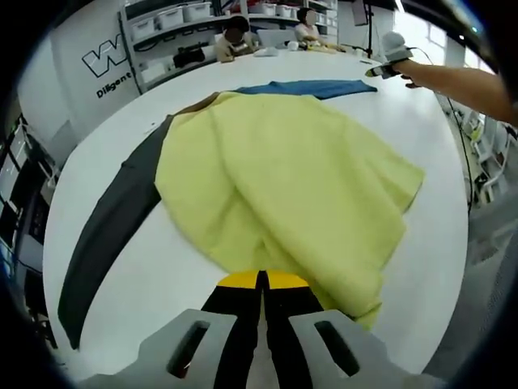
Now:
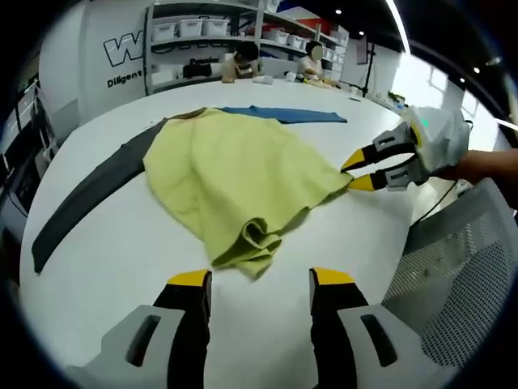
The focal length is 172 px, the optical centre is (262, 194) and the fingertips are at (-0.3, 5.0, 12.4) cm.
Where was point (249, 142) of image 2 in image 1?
[298, 132]
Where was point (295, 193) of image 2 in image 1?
[387, 203]
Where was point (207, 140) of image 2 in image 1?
[238, 134]
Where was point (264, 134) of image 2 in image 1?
[308, 117]
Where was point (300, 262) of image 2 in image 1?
[408, 303]
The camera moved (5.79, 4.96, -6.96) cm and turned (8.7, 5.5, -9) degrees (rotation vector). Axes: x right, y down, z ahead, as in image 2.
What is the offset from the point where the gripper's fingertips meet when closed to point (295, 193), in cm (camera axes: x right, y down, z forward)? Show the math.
In image 1: (387, 203)
Lens distortion: too large to triangulate
Estimated depth ≈ 19.8 cm
Right of the camera = (x − centre x) × depth / focal length = (295 − 262) × 19.8 / 172 = 3.8 cm
Down from the camera = (y − centre y) × depth / focal length = (193 − 194) × 19.8 / 172 = -0.1 cm
Offset = (right, down, depth) − fingertips = (3.8, -0.1, 19.8) − (-0.3, 5.0, 12.4) = (4.1, -5.1, 7.4) cm
Between the fingers? no
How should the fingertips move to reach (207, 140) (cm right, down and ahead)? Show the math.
In image 1: (238, 134)
Lens distortion: too large to triangulate
Estimated depth ≈ 28.2 cm
Right of the camera ≈ -9.7 cm
Down from the camera ≈ -9.5 cm
Offset = (right, down, depth) − fingertips = (-9.7, -9.5, 28.2) − (-0.3, 5.0, 12.4) = (-9.4, -14.5, 15.8) cm
Between the fingers? no
